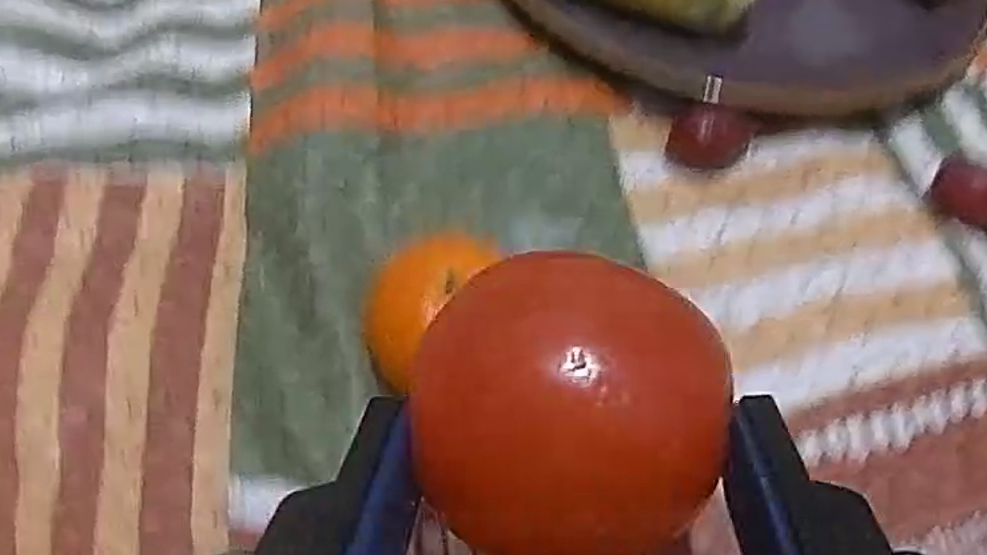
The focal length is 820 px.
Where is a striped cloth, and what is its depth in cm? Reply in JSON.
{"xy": [40, 178], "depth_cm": 20.2}
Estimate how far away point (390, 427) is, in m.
0.106
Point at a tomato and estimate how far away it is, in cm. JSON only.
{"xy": [572, 411], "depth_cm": 10.0}
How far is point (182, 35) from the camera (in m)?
0.243
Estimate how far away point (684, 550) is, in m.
0.162
